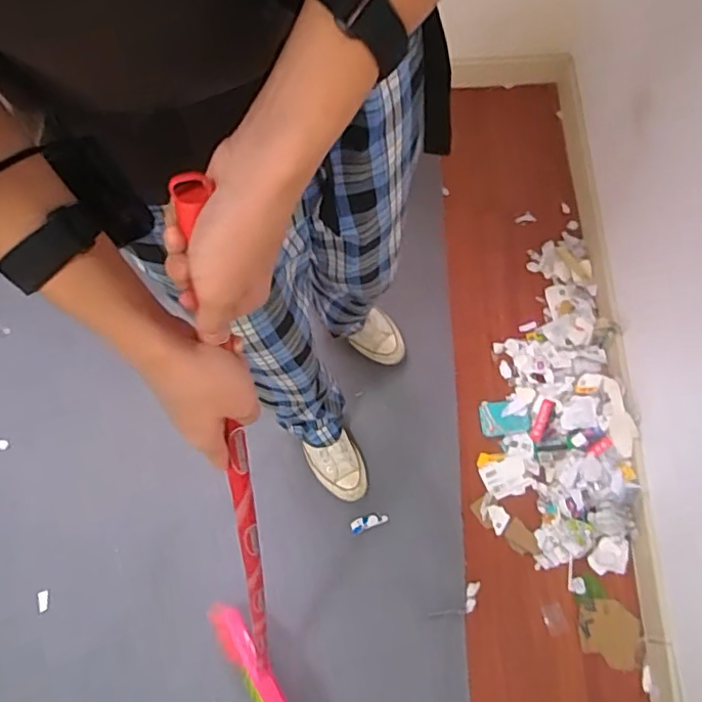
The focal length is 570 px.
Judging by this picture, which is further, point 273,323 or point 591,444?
point 591,444

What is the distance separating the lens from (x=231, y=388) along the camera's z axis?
416mm

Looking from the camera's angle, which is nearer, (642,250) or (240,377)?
(240,377)

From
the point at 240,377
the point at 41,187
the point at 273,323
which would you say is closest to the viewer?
the point at 41,187

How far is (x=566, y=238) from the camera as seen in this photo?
4.822 feet

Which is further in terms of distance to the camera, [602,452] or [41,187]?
[602,452]

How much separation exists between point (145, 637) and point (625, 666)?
1014mm

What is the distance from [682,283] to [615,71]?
1.703ft

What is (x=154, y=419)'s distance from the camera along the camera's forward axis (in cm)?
142.5

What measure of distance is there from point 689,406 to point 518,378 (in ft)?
1.271

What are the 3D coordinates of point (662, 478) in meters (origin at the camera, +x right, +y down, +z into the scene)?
(0.608, 0.250, 1.095)

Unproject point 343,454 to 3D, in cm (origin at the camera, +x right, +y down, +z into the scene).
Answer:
(-1.6, 22.9, 124.0)

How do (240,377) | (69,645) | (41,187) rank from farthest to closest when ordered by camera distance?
(69,645) → (240,377) → (41,187)

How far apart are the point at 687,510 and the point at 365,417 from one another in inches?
26.33

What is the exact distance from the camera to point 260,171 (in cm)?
31.9

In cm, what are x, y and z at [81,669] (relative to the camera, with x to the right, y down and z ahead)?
(-57.0, 67.6, 116.8)

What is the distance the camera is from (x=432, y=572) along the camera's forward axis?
1.200 metres

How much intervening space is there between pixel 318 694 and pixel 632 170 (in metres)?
1.265

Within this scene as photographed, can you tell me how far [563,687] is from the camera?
3.623 feet

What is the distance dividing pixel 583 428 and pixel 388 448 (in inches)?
17.14

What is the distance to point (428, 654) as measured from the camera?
1.146 metres

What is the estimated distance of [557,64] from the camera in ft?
5.255

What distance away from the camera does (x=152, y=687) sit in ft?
3.829
